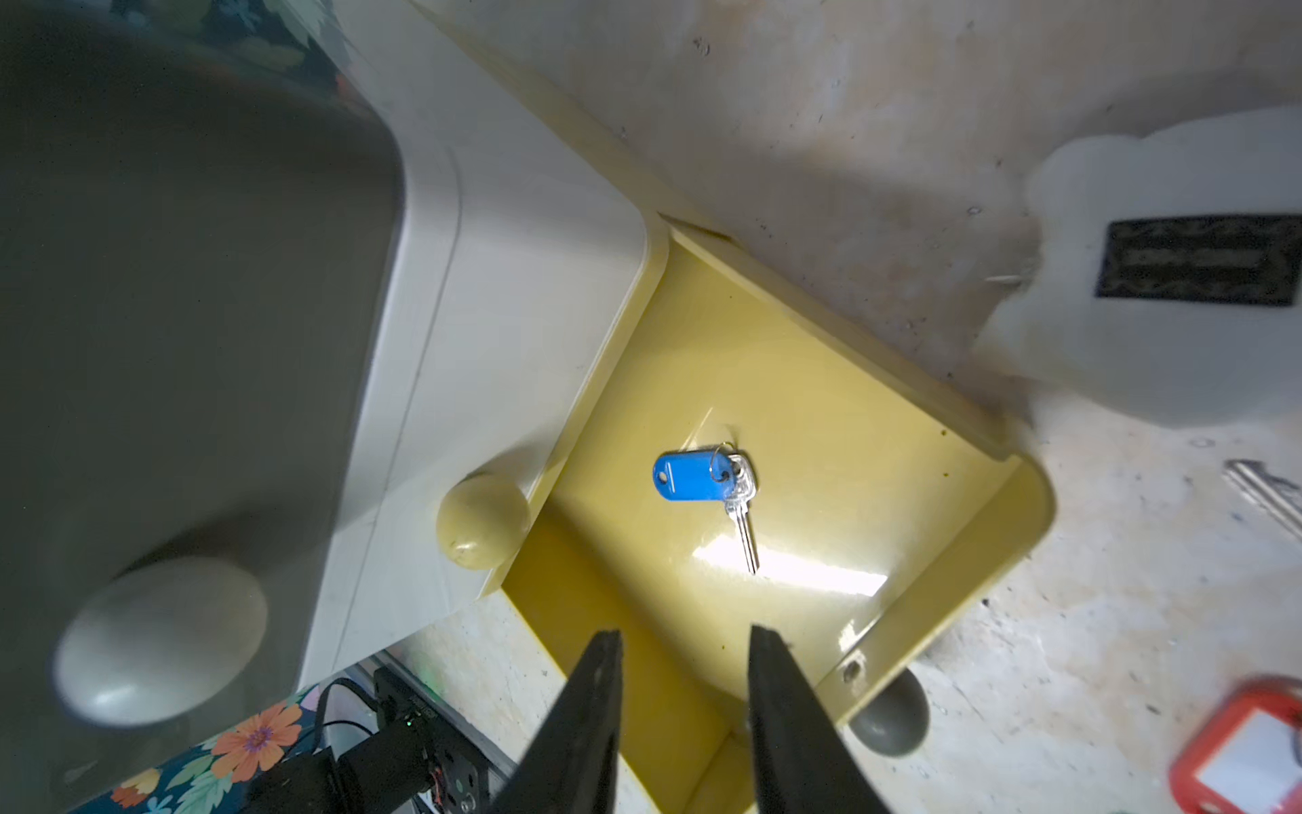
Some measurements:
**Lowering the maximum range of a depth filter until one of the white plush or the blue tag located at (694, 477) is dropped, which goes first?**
the blue tag

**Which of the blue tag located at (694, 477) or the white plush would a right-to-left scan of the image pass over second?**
the blue tag

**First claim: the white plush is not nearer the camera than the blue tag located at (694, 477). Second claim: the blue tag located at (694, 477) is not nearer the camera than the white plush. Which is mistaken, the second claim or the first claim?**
the first claim

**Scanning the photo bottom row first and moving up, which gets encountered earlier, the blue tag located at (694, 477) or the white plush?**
the blue tag

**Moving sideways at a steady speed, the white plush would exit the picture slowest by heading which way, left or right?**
left

